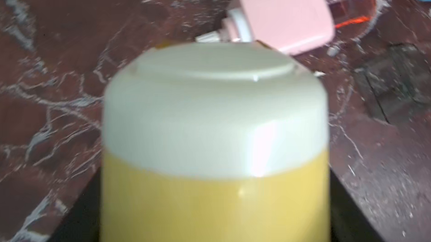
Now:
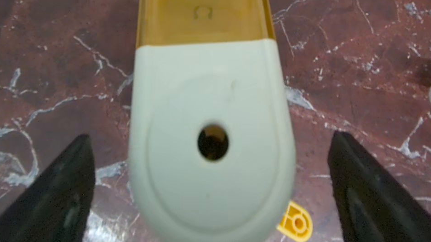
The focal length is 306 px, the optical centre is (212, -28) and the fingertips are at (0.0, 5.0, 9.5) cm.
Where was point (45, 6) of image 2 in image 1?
out of view
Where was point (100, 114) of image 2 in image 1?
[21, 178]
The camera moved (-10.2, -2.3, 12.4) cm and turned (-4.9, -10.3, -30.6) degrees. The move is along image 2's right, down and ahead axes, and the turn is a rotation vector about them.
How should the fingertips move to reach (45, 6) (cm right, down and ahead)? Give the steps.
Match in image 1: out of view, so can't triangulate
Depth ≈ 16.4 cm
Right of the camera = (x − centre x) × depth ÷ focal length = (45 − 212) × 16.4 ÷ 306 = -9.0 cm
Down from the camera = (y − centre y) × depth ÷ focal length = (6 − (-28)) × 16.4 ÷ 306 = 1.8 cm
Offset = (right, down, depth) − fingertips = (-9.0, 1.8, 16.4) − (0.0, 5.0, 9.5) = (-9.0, -3.2, 6.9) cm
If I closed now, would that point be between the fingertips? no
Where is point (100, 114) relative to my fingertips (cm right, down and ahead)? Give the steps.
Match in image 1: (21, 178)
Lens distortion: small, but non-square pixels can throw off triangulation
Depth ≈ 15.7 cm
Right of the camera ≈ -5.8 cm
Down from the camera ≈ 6.9 cm
Offset = (right, down, depth) − fingertips = (-5.8, 6.9, 15.7) − (0.0, 5.0, 9.5) = (-5.8, 1.9, 6.2) cm
If I closed now, would that point be between the fingertips? no
